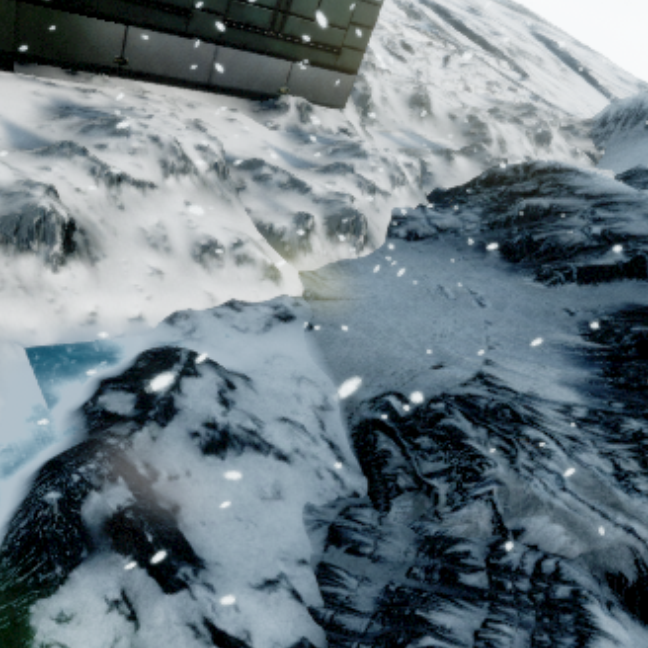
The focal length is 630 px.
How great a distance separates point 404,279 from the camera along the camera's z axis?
941 cm

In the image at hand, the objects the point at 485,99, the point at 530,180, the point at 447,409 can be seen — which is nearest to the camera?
the point at 447,409

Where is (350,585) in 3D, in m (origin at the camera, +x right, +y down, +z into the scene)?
(0.17, 1.88, 4.49)

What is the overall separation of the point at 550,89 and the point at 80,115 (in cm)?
2759

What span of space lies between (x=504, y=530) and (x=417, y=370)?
2631mm

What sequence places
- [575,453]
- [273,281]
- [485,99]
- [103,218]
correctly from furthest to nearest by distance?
1. [485,99]
2. [273,281]
3. [103,218]
4. [575,453]

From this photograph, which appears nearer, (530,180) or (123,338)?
(123,338)

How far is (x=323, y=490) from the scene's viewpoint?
18.1 ft

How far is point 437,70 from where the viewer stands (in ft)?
80.0

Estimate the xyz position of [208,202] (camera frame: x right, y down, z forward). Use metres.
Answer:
(-1.65, -1.67, 8.75)

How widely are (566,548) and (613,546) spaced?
344 mm

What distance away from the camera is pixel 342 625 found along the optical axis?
4124 mm

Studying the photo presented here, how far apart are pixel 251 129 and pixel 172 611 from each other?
32.8ft

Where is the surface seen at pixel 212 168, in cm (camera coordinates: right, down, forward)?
(-164, -220, 906)

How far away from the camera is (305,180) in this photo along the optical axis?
10.1m

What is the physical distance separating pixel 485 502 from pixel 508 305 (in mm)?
4697

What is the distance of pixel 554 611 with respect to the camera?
4.02 meters

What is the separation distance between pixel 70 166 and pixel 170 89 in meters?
5.37

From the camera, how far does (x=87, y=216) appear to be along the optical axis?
703cm

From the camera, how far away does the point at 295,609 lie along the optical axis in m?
4.20

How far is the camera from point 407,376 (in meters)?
7.16

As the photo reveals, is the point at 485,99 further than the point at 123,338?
Yes

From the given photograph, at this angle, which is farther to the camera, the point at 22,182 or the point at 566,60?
the point at 566,60
